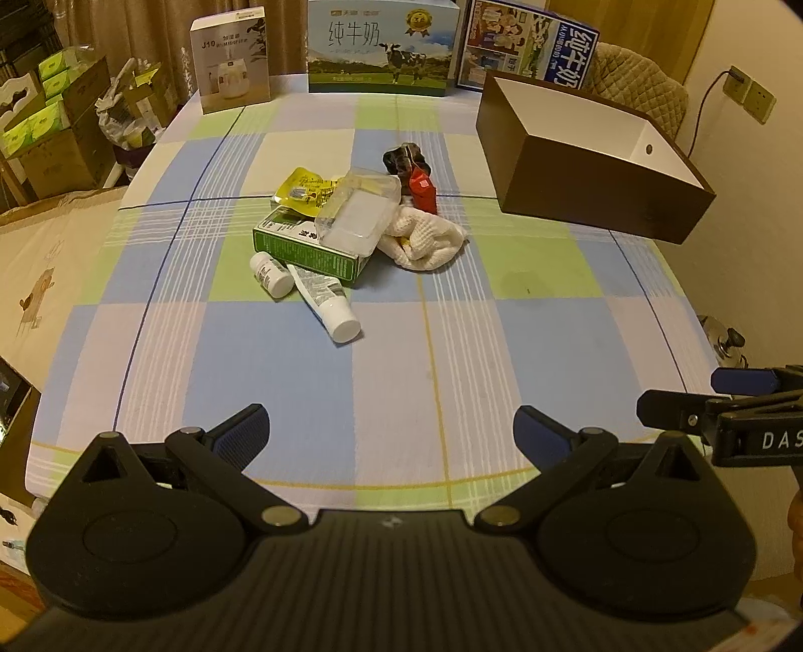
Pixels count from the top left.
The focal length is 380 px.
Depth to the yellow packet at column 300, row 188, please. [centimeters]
38.2 cm
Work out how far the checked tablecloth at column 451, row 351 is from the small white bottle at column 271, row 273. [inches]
7.3 in
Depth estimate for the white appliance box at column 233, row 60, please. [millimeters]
501 mm
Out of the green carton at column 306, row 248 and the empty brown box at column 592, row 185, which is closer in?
the green carton
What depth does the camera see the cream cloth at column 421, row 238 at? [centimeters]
36.2 cm
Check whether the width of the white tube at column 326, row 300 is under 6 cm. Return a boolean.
true
